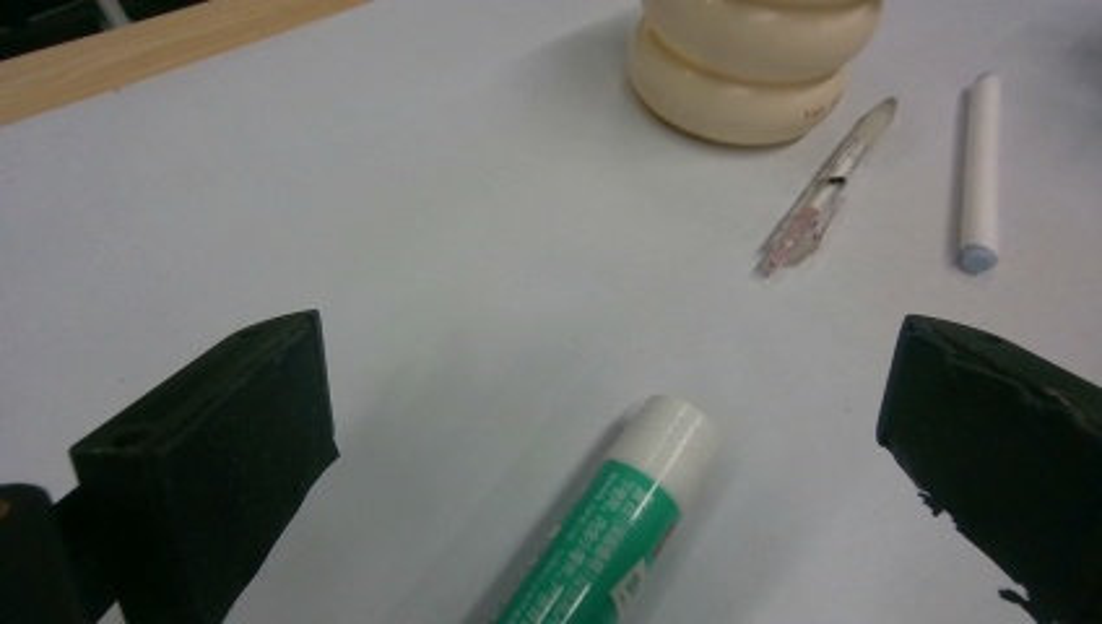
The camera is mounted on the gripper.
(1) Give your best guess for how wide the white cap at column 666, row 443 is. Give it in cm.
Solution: 2.3 cm.
